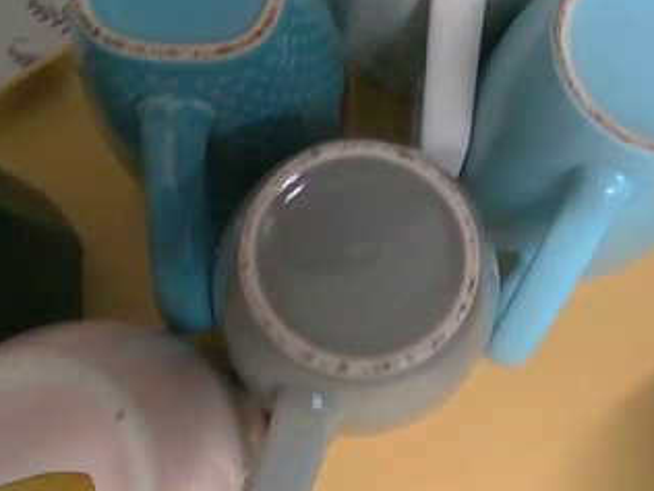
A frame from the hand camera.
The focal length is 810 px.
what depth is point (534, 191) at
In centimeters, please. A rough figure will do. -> ~21 centimeters.
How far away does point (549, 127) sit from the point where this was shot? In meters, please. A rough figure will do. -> ~0.19 meters.
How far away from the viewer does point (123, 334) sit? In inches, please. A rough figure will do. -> ~8 inches.
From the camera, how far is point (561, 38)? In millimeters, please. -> ~183 millimeters.
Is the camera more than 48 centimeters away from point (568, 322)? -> No.
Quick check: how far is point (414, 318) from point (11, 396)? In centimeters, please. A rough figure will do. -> ~8 centimeters.
